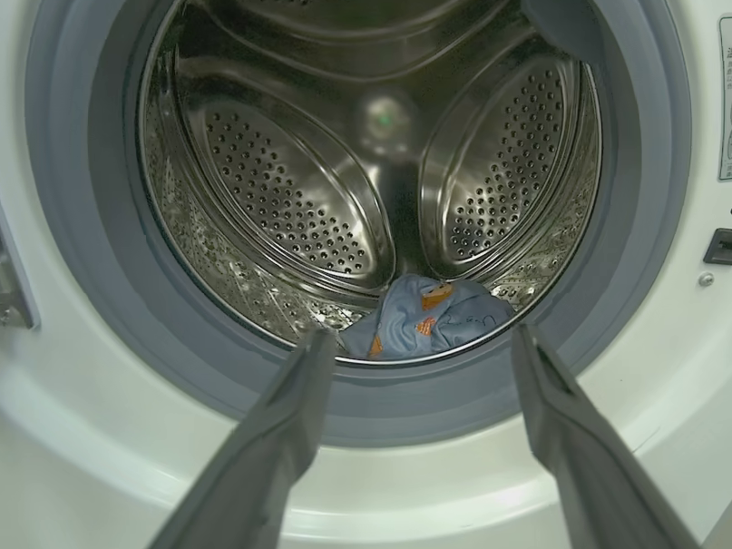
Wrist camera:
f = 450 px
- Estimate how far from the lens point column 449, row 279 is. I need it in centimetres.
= 59.6
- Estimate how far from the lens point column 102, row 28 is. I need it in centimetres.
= 18.9
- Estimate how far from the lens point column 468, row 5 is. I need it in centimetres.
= 44.9
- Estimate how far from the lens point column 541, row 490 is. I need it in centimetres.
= 31.0
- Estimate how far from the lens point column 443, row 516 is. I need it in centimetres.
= 32.7
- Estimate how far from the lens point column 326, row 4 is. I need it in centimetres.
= 46.1
